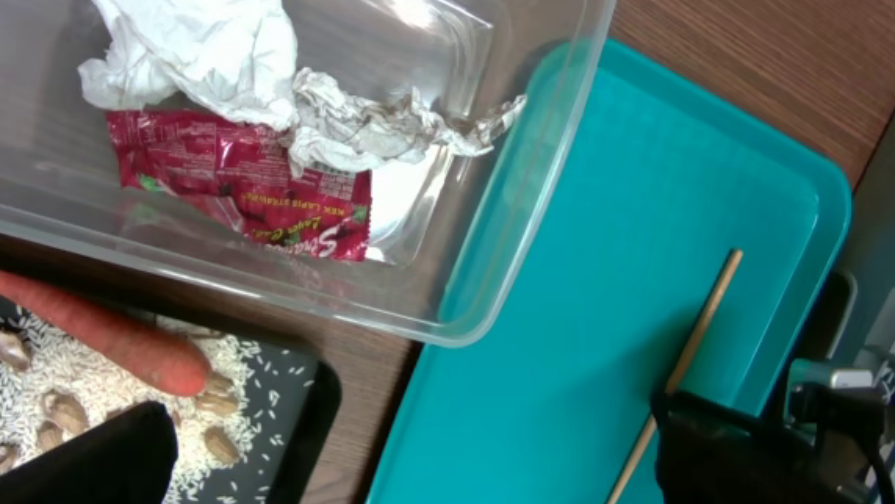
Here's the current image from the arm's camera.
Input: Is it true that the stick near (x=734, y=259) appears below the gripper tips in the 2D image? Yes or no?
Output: No.
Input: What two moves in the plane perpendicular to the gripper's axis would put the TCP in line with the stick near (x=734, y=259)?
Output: 24.6 centimeters to the right; 10.6 centimeters down.
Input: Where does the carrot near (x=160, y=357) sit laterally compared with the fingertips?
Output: 13.6 centimeters to the left.
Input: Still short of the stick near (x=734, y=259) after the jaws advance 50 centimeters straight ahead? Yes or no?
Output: No.
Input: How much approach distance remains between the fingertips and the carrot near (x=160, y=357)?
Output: 14.5 centimeters.
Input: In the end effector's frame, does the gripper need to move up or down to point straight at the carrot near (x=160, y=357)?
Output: Down.
